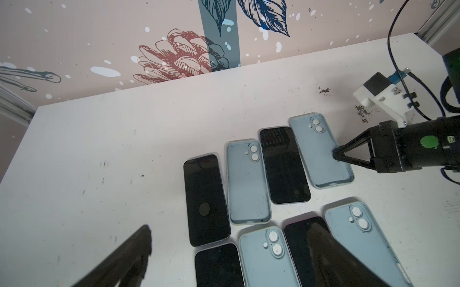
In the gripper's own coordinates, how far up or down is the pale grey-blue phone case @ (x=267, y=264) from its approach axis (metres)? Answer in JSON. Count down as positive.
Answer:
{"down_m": 0.187}
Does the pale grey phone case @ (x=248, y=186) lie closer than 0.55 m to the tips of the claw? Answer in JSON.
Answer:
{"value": true}
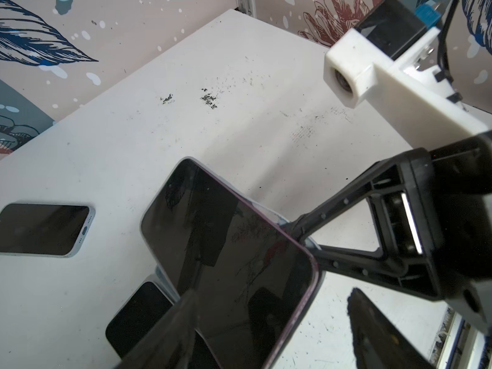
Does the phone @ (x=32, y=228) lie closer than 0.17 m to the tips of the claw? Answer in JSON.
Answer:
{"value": false}
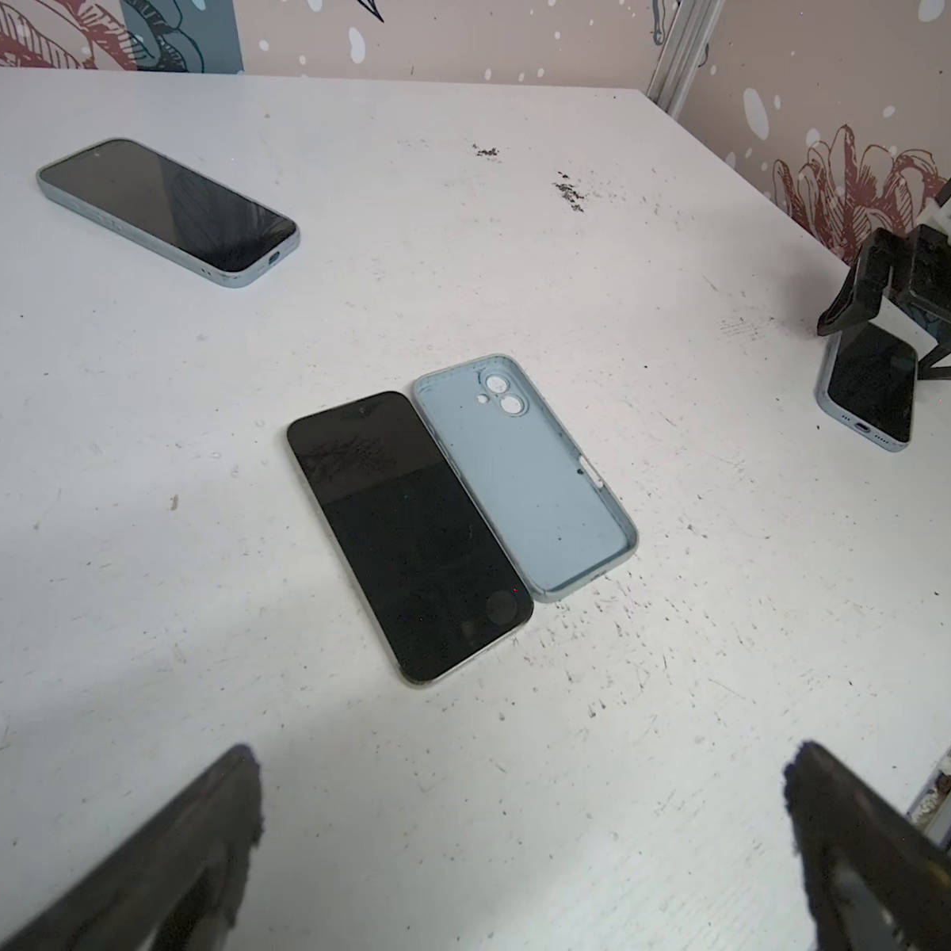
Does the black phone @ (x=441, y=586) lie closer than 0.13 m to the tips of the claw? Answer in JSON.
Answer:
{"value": false}
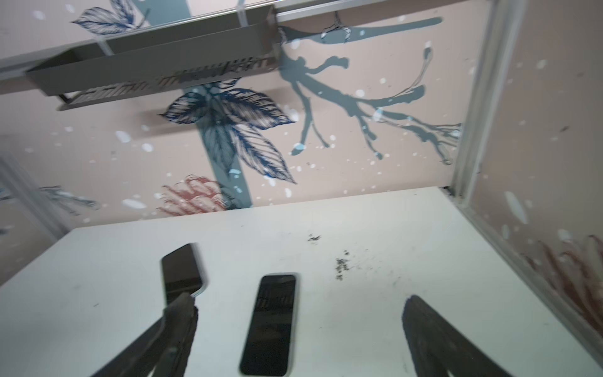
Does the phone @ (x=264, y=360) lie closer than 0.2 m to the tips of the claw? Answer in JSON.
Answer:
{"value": false}
